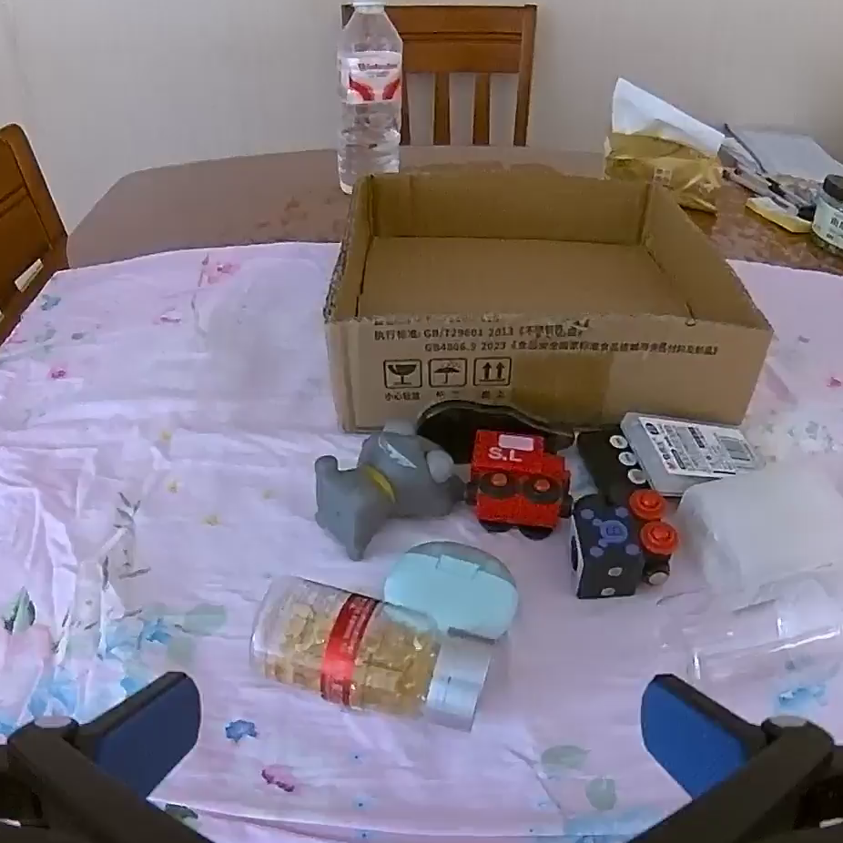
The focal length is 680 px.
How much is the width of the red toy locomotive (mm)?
Something like 49mm.
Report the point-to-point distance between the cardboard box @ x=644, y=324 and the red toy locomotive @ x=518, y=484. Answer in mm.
My estimate is 111mm.
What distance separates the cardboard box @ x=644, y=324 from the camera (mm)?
Looks like 334mm.
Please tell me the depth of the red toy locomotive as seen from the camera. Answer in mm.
It's about 327mm away.
